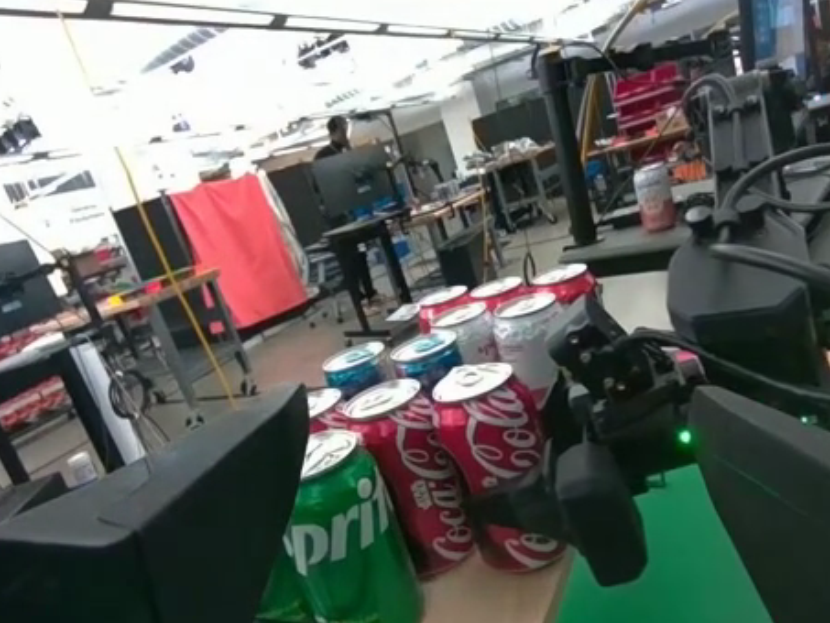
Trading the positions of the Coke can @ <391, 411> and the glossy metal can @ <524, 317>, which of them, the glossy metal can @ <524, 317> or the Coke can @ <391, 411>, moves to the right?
The Coke can.
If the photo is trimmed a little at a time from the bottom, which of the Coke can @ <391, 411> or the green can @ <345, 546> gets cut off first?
The green can.
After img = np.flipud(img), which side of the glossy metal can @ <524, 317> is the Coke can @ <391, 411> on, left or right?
Left.
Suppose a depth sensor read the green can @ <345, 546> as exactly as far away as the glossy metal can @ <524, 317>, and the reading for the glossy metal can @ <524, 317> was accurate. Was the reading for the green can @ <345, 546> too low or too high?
Too high.
